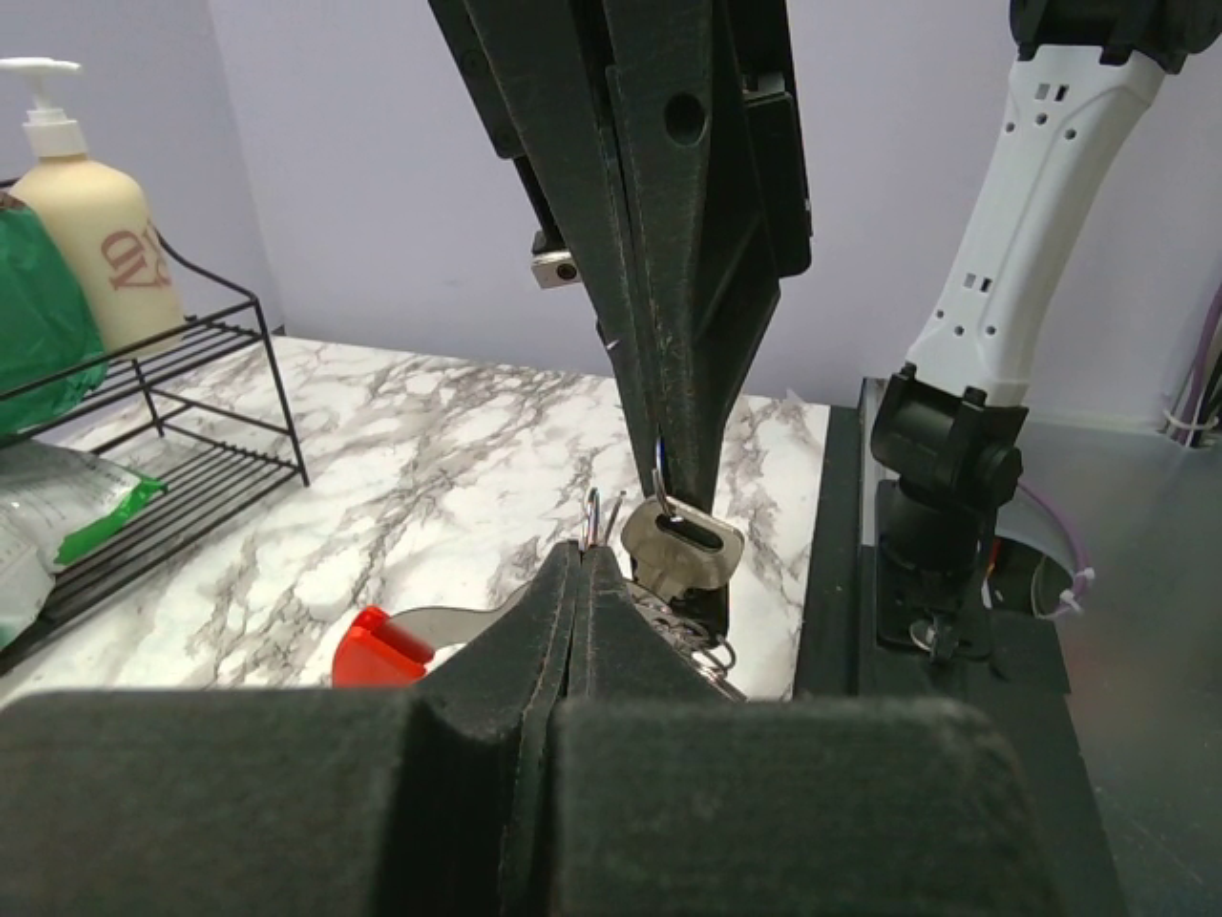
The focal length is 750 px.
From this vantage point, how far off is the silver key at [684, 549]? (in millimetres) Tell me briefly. That's 159 millimetres.
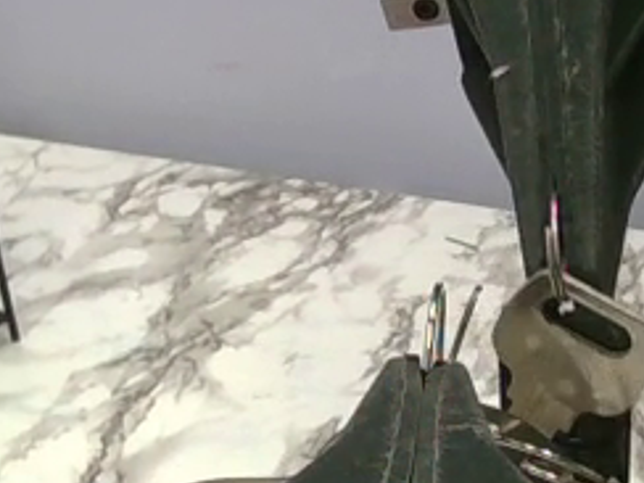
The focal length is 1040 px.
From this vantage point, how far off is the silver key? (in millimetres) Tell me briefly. That's 160 millimetres.
